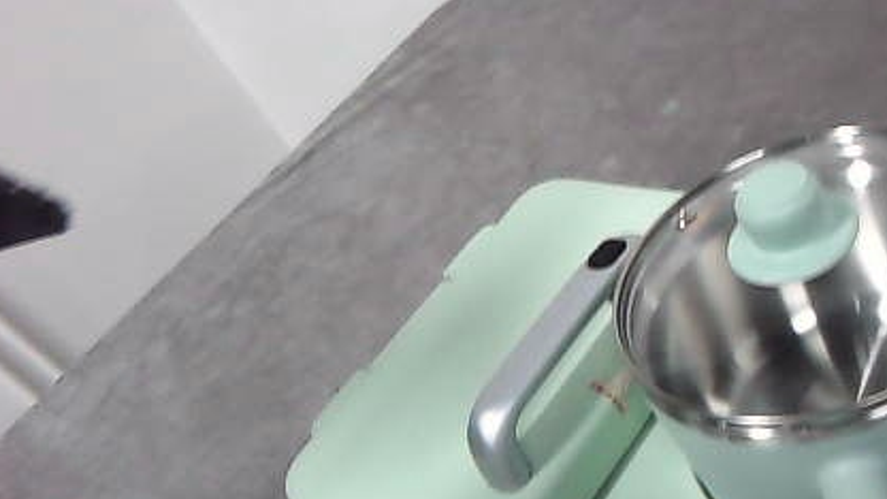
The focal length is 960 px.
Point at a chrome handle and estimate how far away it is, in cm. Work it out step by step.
Position in the image: (491, 431)
Endpoints: (485, 479), (580, 267)
Apparent span = √((580 - 485)² + (479 - 267)²) = 232 px
Actual span ≈ 11.0 cm
Distance = focal length × actual span / apparent span = 960 × 11.0 / 232 = 45.5 cm
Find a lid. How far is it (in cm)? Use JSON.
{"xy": [832, 278], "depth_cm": 37.1}
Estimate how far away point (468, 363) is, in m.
0.506
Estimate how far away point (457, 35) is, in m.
1.023
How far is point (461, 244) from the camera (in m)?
0.751
